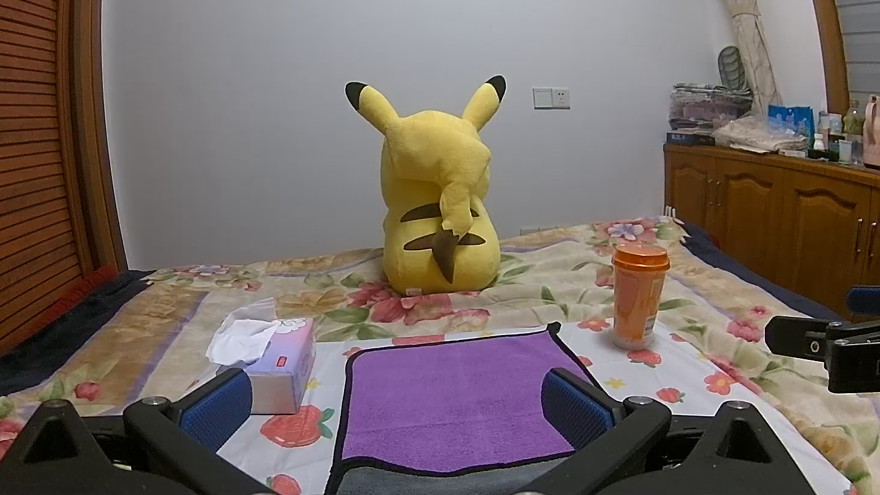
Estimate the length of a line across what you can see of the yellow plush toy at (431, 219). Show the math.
Actual size ~ 36.0 cm
Opposite edges: (426, 110), (435, 292)
Size in the image = sqrt((435 - 426)**2 + (292 - 110)**2) = 182 px
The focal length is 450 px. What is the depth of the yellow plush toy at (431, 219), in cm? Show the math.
Depth = focal length * actual size / size in the image = 450 * 36.0 / 182 = 89.0 cm
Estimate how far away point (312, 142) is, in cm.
179.4
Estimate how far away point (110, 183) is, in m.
1.72
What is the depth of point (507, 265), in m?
1.02
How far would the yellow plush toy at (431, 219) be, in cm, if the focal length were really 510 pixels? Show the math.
Depth = focal length * actual size / size in the image = 510 * 36.0 / 182 = 100.9 cm
